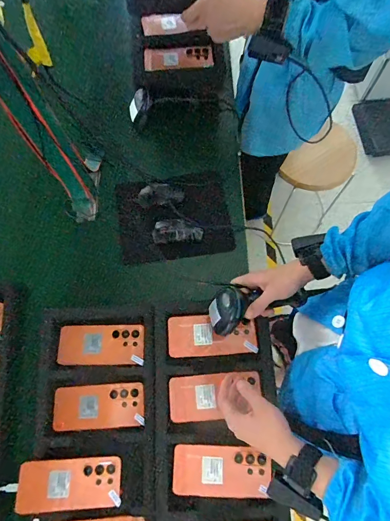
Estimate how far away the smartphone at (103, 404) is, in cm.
64.8
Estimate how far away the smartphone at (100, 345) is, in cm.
68.8
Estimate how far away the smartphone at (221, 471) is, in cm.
58.9
